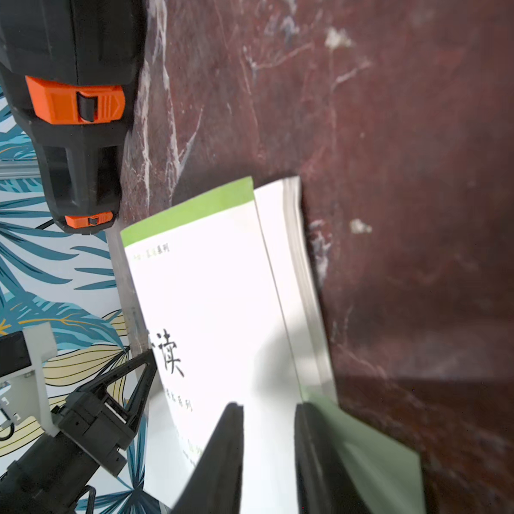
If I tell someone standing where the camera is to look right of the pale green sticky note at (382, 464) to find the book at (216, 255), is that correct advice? no
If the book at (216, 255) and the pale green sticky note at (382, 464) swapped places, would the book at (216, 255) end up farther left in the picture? no
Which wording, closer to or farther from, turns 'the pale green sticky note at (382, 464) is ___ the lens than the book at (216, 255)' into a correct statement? closer to
